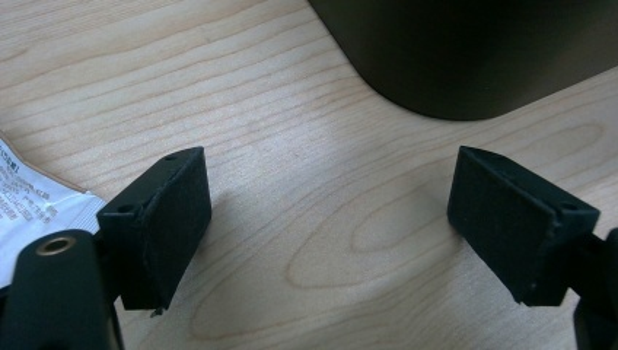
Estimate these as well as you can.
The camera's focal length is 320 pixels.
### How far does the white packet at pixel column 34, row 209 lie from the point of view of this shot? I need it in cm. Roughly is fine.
around 9 centimetres

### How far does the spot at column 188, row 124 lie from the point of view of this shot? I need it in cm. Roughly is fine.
around 11 centimetres

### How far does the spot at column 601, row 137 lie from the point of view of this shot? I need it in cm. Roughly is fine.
around 12 centimetres

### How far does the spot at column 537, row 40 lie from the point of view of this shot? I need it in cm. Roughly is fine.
around 8 centimetres

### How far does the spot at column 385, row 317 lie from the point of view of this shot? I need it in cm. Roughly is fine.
around 9 centimetres

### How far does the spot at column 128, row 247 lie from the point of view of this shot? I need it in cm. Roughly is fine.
around 6 centimetres

